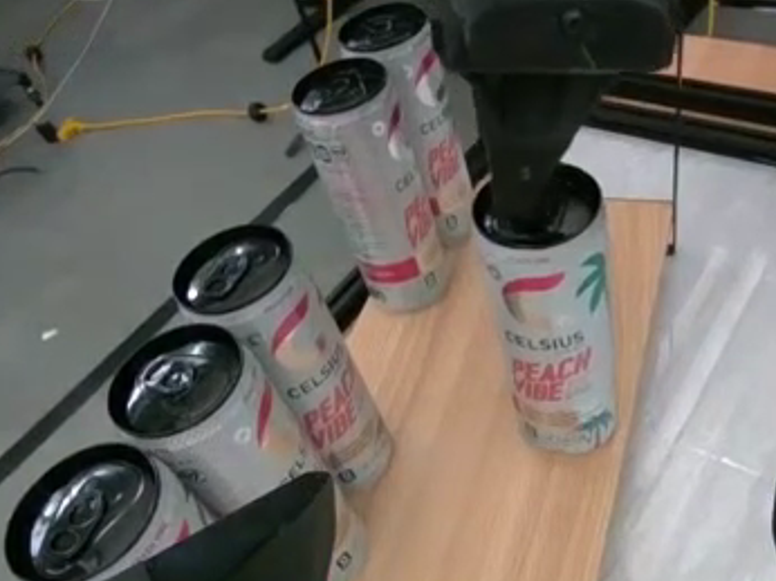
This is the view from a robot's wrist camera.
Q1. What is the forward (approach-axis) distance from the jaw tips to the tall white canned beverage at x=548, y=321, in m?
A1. 0.210

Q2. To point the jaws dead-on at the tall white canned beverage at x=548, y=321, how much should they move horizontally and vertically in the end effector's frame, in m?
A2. 0.018 right, then 0.032 down

